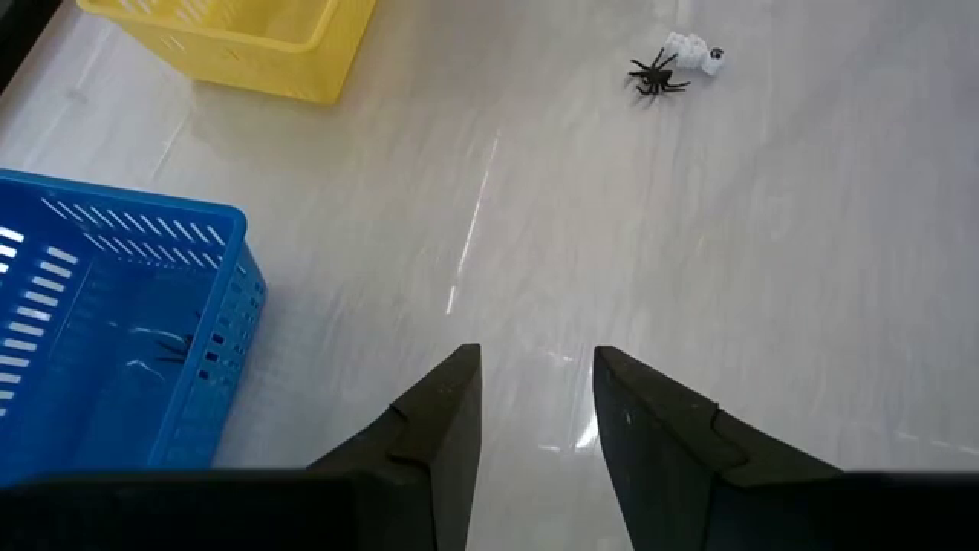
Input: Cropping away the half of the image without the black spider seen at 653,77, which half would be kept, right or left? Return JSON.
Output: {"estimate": "right"}
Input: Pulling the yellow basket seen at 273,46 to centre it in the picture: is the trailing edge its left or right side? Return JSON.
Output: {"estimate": "left"}
